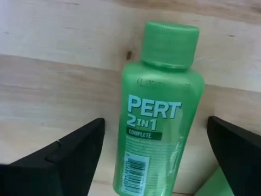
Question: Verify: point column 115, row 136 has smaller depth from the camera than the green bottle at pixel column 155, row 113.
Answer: No.

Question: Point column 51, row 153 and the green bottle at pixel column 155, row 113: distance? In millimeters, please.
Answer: 41 mm.

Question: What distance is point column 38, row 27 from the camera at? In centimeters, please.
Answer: 8.8 cm.

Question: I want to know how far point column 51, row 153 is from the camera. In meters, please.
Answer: 0.066 m.

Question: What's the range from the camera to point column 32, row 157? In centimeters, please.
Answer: 6.5 cm.

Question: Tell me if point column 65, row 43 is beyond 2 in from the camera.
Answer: Yes.

